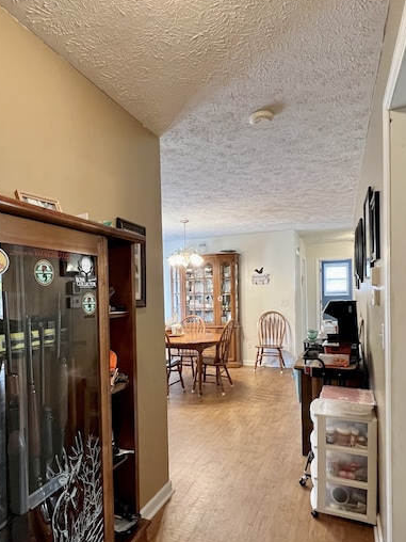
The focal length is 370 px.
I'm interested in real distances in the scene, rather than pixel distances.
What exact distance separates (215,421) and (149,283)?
2.15 m

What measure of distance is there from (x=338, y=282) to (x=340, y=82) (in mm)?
6884

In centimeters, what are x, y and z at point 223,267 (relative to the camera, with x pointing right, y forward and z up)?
(35, 695, 3)

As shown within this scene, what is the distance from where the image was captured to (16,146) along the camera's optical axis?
4.70ft

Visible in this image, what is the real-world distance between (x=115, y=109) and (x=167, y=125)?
433mm

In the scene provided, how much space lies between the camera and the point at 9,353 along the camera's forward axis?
105cm

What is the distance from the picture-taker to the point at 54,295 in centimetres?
123

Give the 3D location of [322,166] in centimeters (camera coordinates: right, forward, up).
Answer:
(105, 350, 90)

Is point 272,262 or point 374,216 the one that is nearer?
point 374,216

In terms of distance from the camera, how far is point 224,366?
548 centimetres

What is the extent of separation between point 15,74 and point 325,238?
7.28 metres

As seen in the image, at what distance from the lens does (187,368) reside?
678 centimetres

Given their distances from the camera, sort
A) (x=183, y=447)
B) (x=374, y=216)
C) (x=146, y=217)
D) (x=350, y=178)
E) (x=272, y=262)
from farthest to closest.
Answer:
(x=272, y=262)
(x=350, y=178)
(x=183, y=447)
(x=146, y=217)
(x=374, y=216)

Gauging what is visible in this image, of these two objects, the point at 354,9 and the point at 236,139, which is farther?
the point at 236,139

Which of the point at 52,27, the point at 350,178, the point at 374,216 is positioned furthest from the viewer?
the point at 350,178

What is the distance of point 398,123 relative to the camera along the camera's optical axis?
1561 mm

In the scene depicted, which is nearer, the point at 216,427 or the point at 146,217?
the point at 146,217

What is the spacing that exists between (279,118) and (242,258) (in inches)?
182

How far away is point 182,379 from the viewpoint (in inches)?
219

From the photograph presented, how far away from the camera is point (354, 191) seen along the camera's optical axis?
14.3 ft

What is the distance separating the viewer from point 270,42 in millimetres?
1748

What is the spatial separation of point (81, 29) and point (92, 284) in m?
1.04

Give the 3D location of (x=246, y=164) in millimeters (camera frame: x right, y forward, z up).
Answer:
(361, 3335, 889)
